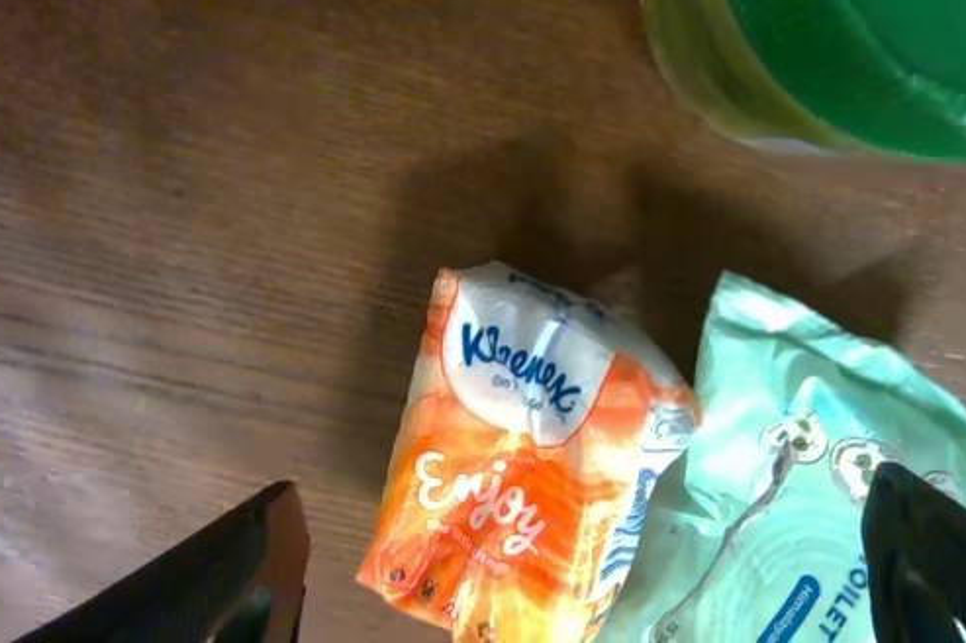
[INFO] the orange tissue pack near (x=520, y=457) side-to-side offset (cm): left: 1
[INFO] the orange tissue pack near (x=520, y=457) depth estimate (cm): 13
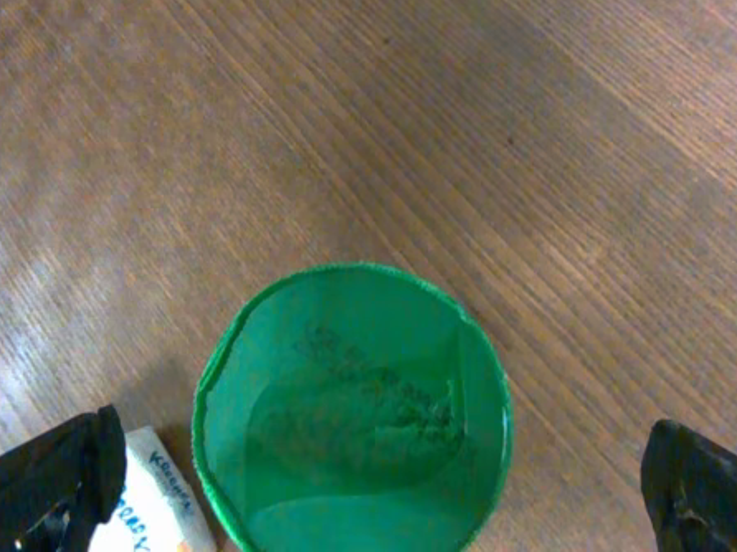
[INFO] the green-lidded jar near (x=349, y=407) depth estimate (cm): 11
